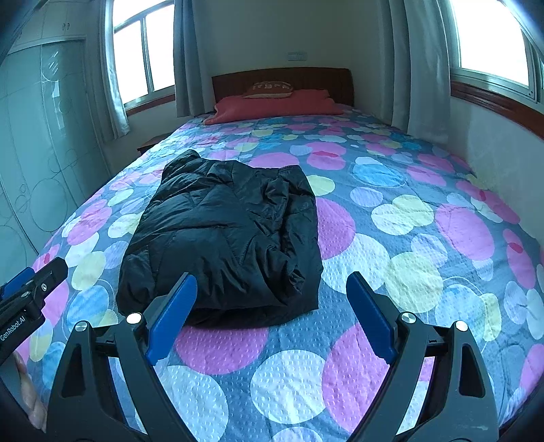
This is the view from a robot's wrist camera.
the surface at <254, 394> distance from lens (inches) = 6.2
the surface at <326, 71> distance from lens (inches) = 56.3
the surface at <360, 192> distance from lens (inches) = 17.4
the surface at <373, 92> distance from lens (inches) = 44.4
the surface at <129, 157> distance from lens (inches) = 75.6
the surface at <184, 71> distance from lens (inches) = 52.9
